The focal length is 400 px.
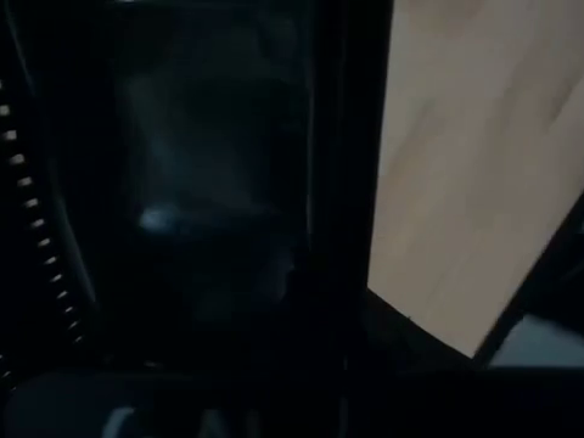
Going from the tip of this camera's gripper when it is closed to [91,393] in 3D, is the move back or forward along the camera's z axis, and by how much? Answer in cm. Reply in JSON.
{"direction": "back", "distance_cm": 7.5}

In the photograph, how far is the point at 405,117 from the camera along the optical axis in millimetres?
214

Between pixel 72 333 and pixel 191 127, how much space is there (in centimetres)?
12.7

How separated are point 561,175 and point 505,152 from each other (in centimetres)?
4.7

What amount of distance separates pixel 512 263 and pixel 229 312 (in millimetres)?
191

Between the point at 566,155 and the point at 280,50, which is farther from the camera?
the point at 566,155

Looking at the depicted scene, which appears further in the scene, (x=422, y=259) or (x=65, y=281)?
(x=422, y=259)

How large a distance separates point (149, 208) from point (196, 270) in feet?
0.14

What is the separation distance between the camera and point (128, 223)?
8.04 inches

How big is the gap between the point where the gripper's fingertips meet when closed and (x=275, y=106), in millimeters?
111

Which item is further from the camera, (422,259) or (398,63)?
(422,259)

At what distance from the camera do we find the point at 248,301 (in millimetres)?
229

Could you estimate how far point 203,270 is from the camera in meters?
0.22

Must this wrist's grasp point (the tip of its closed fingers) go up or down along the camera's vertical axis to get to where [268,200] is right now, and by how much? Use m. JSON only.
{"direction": "up", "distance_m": 0.030}

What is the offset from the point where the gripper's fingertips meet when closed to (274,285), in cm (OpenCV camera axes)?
(-2.0, 1.8, 11.8)

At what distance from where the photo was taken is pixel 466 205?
0.24 meters

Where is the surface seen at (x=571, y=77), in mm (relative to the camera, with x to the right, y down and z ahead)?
(160, -82, 225)

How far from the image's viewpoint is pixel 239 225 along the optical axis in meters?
0.21

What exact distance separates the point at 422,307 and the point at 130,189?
7.66 inches

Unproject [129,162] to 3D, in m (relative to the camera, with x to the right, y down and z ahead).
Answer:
(-0.080, -0.028, 0.193)

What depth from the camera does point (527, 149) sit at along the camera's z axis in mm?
236

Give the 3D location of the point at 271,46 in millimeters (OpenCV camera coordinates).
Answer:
(-9, -79, 181)

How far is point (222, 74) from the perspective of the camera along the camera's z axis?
183 millimetres

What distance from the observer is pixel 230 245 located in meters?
0.21

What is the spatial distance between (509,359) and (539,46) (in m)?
0.22
